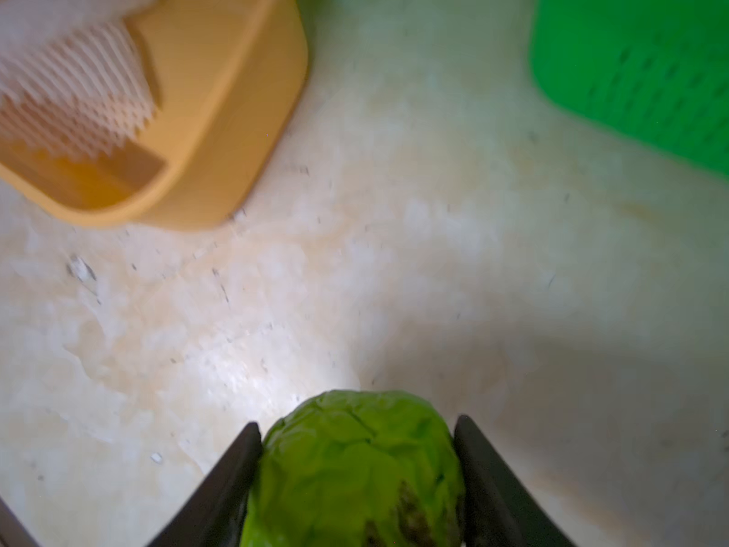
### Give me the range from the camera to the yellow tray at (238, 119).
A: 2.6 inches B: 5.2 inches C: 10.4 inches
B

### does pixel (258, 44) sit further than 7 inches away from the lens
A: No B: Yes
A

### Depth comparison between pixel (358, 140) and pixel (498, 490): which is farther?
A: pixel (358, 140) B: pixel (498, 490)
A

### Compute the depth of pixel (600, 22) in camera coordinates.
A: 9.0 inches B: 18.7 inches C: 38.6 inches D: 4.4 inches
D

